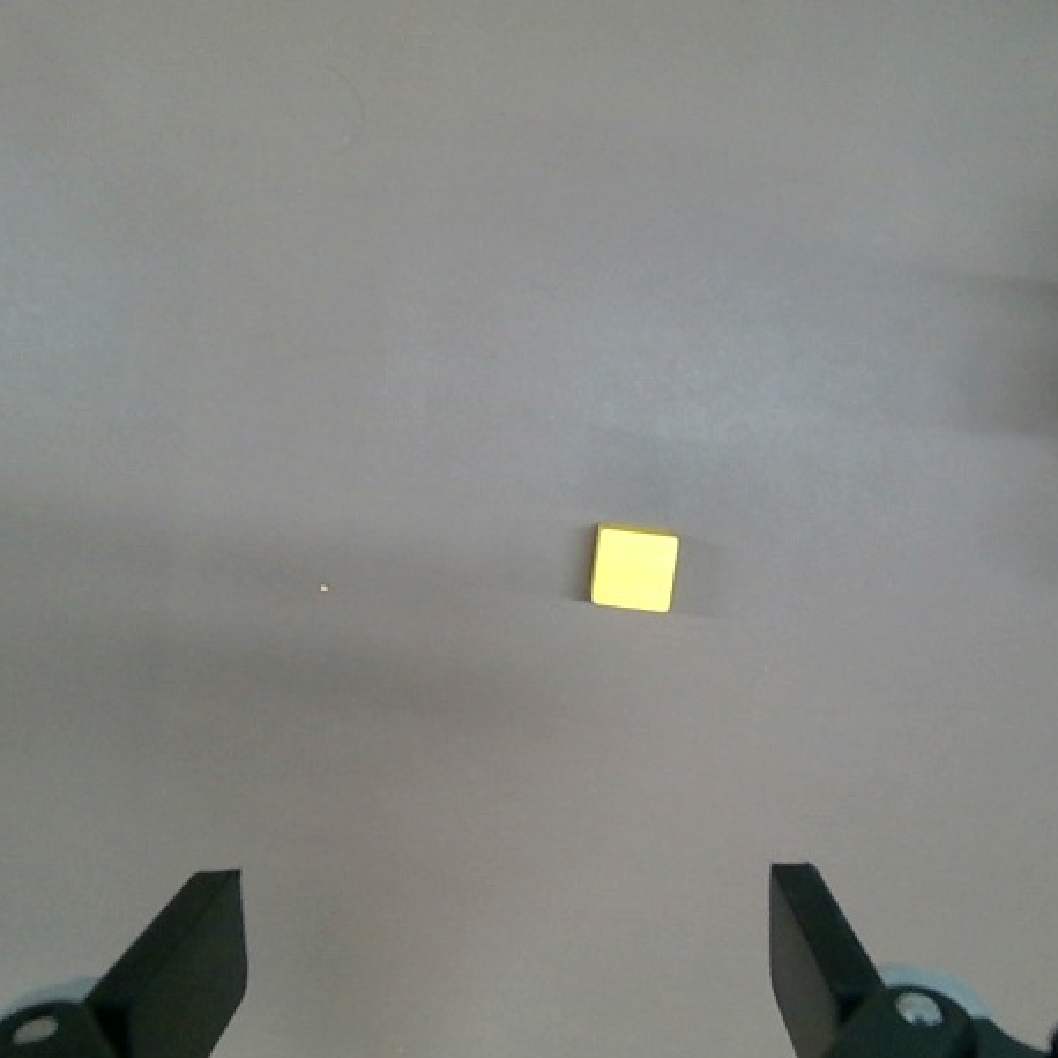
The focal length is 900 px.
width of the yellow block @ x=634, y=571	2.1 inches
depth to the yellow block @ x=634, y=571	22.5 inches
